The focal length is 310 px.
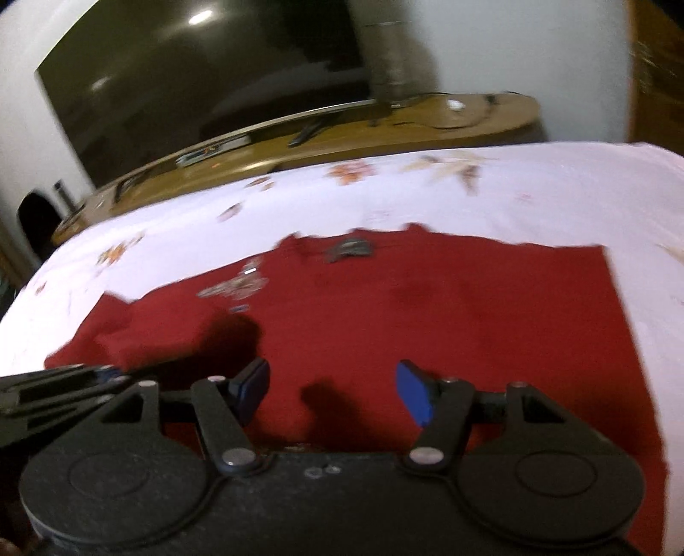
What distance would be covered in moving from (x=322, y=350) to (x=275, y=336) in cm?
4.1

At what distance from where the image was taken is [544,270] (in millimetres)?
195

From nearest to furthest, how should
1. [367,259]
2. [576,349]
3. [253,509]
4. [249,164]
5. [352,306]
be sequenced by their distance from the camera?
[253,509] < [576,349] < [352,306] < [367,259] < [249,164]

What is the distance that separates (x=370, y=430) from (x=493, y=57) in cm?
112.1

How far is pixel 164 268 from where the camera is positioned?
355 millimetres

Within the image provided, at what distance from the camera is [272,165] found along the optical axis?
733mm

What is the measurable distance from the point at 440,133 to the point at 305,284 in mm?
577

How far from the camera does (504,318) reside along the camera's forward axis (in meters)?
0.177

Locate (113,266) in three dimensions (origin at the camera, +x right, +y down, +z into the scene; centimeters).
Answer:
(-34.1, -3.4, 40.4)

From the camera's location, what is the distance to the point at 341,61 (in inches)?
25.76

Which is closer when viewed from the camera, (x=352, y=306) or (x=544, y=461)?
(x=544, y=461)

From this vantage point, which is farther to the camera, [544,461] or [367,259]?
[367,259]

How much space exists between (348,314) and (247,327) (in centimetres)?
8.2

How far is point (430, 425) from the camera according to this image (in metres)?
0.067

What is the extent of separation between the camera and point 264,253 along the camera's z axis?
1.008 ft

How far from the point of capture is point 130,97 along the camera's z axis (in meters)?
0.743

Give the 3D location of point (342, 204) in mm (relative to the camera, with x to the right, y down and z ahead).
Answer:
(11, -94, 347)

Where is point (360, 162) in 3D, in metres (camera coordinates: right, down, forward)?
(0.038, -0.173, 0.410)

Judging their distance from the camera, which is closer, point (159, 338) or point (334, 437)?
point (334, 437)

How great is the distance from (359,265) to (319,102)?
0.693m

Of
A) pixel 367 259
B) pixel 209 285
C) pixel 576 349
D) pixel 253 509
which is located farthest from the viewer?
pixel 209 285

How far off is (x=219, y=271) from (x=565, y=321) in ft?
1.000

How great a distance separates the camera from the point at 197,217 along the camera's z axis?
0.422 meters
